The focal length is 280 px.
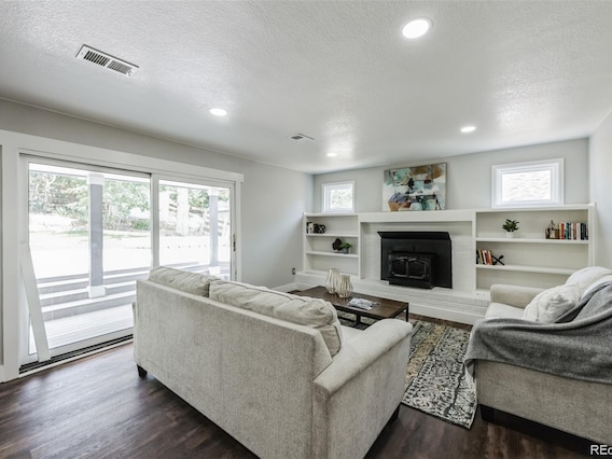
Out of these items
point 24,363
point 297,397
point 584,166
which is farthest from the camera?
point 584,166

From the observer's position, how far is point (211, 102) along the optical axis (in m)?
2.57

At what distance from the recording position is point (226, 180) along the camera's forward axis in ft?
14.3

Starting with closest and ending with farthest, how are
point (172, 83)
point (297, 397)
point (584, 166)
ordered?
point (297, 397) < point (172, 83) < point (584, 166)

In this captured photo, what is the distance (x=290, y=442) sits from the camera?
1.36 meters

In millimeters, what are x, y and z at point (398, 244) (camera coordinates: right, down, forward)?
(1590, 250, 4702)

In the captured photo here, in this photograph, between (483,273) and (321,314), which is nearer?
(321,314)

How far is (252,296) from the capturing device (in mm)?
1677

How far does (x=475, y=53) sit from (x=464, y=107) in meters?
0.91

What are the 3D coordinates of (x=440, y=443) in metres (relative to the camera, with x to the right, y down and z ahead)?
(0.83, 1.33, 1.69)

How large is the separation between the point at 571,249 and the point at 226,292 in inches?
172

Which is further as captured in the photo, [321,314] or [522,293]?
[522,293]

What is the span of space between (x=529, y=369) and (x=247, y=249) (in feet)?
12.7

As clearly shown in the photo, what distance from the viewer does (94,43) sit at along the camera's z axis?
175 centimetres

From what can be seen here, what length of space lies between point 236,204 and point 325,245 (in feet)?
7.28

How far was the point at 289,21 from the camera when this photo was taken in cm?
153

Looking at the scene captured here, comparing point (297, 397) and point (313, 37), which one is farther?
point (313, 37)

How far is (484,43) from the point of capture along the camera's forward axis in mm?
1661

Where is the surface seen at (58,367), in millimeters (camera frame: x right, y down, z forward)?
(-2319, 1303, 2697)

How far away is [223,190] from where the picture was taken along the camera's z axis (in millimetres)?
4430

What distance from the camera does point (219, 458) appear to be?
162 centimetres

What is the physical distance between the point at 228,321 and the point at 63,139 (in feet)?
8.92

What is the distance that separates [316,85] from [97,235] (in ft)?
9.39
